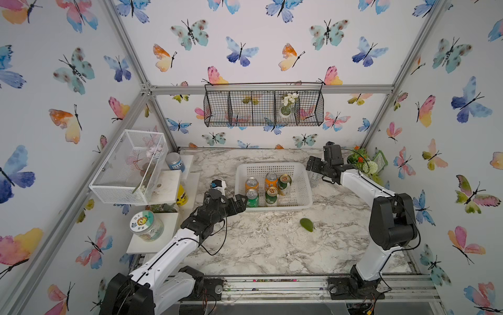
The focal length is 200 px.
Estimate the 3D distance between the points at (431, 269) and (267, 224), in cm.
66.9
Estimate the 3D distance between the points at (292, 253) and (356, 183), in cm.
42.4
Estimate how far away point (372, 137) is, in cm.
117.4
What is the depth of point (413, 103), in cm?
85.2
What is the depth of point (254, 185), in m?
0.924
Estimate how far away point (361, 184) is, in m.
0.595
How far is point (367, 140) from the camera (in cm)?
120.0
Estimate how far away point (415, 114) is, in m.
0.843
